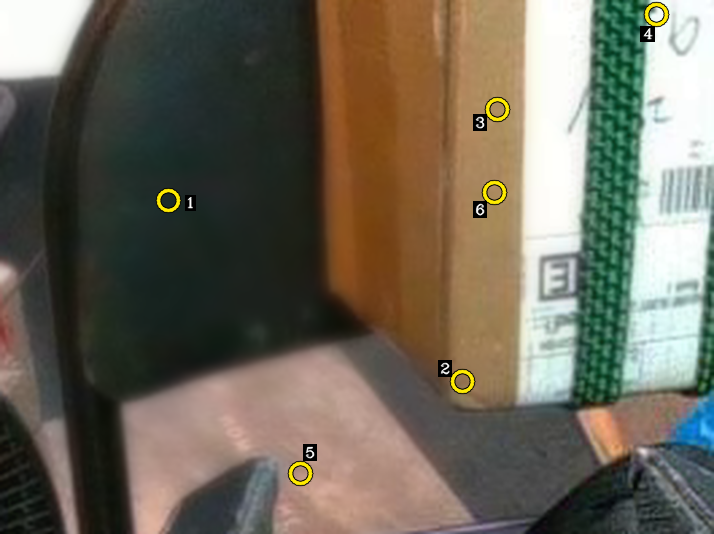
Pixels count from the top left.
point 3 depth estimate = 27.9cm
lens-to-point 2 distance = 29.6cm
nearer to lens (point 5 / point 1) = Point 1
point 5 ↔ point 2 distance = 80.6cm
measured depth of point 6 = 28.4cm
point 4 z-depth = 28.4cm
